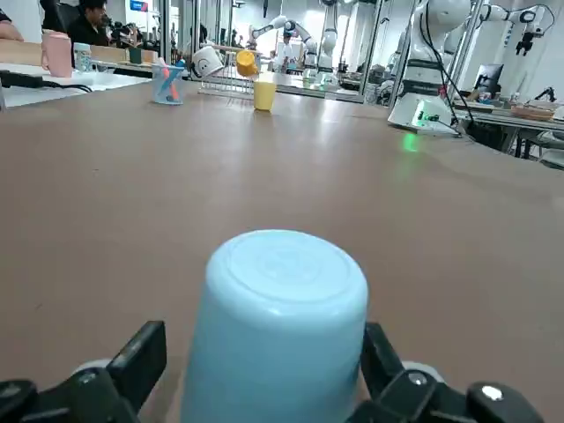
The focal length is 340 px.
I want to know how far point (429, 179) is from the camera. Give it in centimetres.
about 56.9 cm

I'm wondering how far point (429, 179) is from point (525, 301). Give it in centimetres.
about 33.3 cm

Which one is closer up, point (47, 176) or point (446, 351)?
point (446, 351)

Say whether point (211, 339) sits closer to the lens than point (484, 236) does.
yes

So how far away from us is point (525, 301) in this picture, in centimetres?
about 26.6 cm

